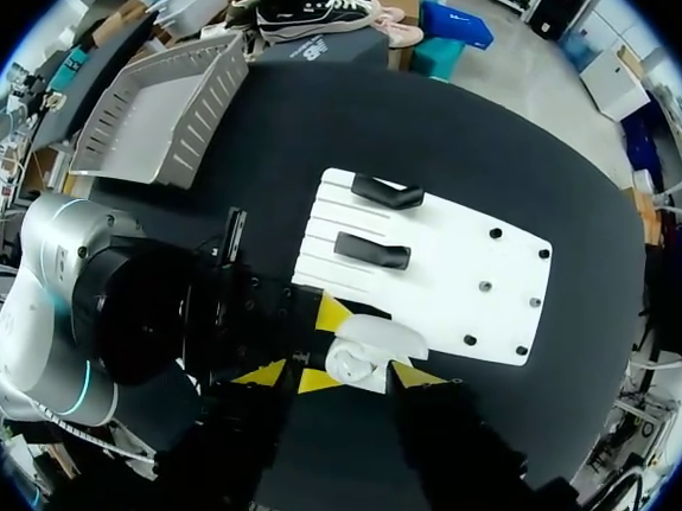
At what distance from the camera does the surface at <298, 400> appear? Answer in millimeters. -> 253
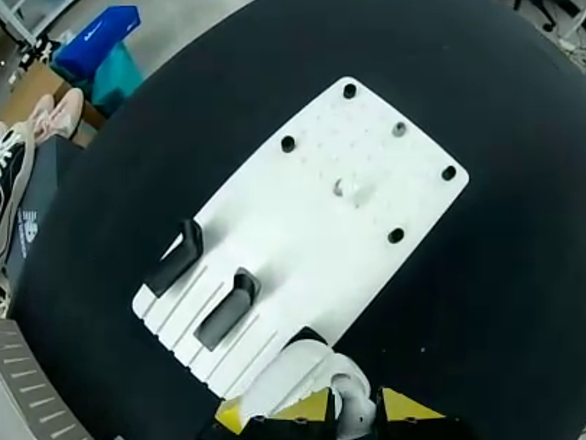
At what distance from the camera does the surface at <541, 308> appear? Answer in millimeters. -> 226
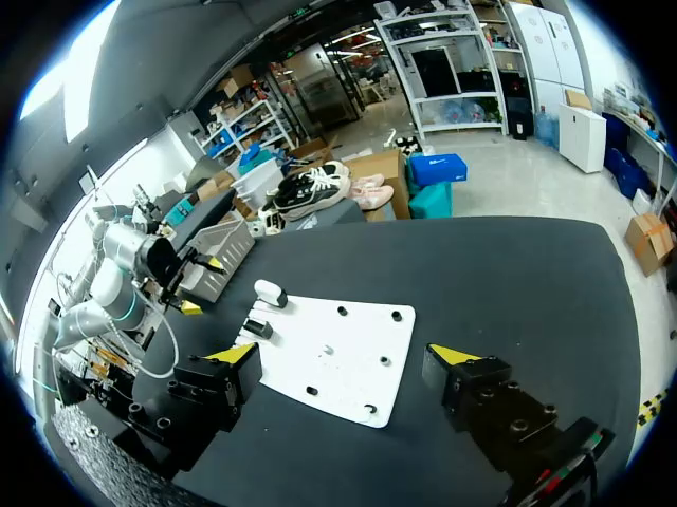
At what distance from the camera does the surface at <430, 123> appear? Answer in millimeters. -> 2418
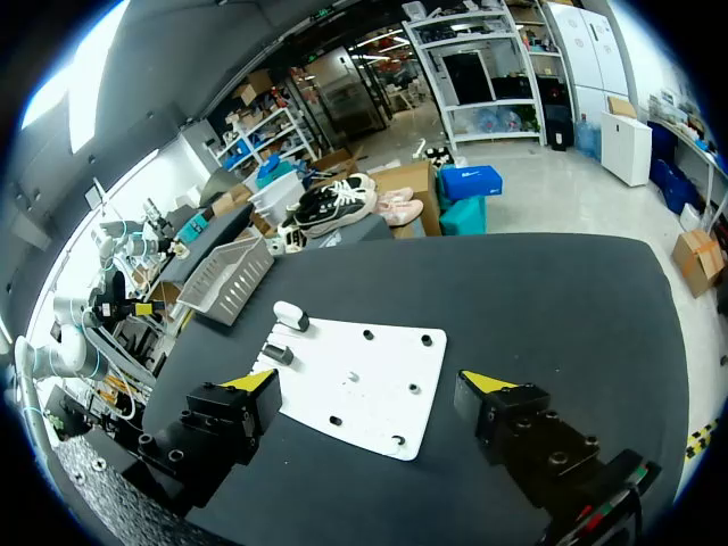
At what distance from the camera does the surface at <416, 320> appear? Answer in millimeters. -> 314
